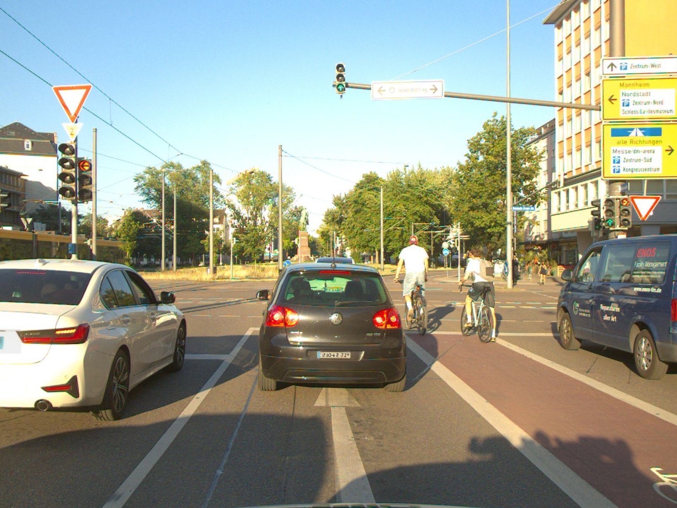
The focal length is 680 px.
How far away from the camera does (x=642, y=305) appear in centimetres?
967

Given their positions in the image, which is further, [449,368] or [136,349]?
[449,368]

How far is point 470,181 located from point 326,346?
64.6 meters

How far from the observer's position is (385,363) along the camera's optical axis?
728 centimetres

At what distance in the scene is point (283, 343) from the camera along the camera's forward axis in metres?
7.32

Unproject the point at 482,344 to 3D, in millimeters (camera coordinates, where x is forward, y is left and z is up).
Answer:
(12521, -2641, -1581)

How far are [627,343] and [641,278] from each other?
1.06 meters

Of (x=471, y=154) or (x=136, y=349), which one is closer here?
(x=136, y=349)

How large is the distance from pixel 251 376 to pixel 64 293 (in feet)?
10.4

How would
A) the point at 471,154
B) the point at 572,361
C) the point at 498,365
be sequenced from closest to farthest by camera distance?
the point at 498,365 → the point at 572,361 → the point at 471,154

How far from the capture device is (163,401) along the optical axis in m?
7.29

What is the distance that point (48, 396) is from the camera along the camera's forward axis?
5.51m

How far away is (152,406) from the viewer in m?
7.09

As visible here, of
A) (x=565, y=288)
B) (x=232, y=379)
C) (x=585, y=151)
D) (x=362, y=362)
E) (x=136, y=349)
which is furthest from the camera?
(x=585, y=151)

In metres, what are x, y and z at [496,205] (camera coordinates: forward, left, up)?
(60.85, -14.08, 4.10)

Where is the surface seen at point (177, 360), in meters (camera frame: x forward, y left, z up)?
(9.02, 2.14, -1.34)

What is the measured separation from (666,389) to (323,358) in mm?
4503

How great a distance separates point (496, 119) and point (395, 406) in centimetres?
5649

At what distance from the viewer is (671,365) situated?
9.23 metres

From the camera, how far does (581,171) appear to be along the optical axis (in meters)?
56.8

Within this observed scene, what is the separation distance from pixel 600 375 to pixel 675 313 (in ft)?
4.36

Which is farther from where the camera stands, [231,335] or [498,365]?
[231,335]

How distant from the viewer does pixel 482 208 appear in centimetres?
6385
